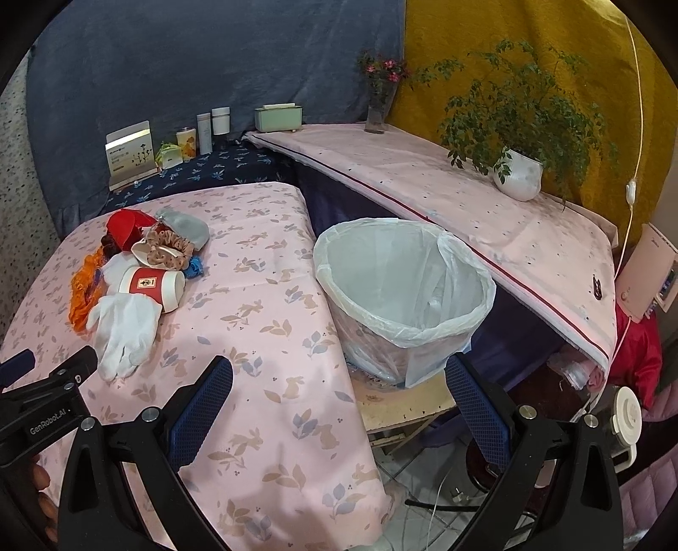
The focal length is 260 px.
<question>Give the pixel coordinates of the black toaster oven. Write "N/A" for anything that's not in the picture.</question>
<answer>N/A</answer>
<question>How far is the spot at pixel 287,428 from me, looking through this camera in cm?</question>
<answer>20.0 centimeters or so.</answer>
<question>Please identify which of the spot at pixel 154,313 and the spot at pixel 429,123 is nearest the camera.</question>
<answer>The spot at pixel 154,313.</answer>
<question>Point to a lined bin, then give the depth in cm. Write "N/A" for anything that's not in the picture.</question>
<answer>403,288, 51.8 centimeters</answer>
